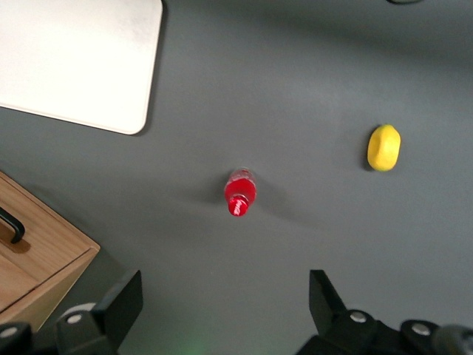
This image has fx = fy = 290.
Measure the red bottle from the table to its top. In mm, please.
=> The red bottle stands 193 millimeters high.
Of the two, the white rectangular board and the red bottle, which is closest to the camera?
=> In this photo, of the white rectangular board and the red bottle, the one closer to the camera is the red bottle.
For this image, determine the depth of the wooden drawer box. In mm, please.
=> The estimated depth of the wooden drawer box from the camera is 472 millimeters.
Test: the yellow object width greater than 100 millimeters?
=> No.
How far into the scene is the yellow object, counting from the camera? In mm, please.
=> Relative to the camera, the yellow object sits at a depth of 510 millimeters.
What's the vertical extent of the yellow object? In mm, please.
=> The yellow object stands 54 millimeters high.
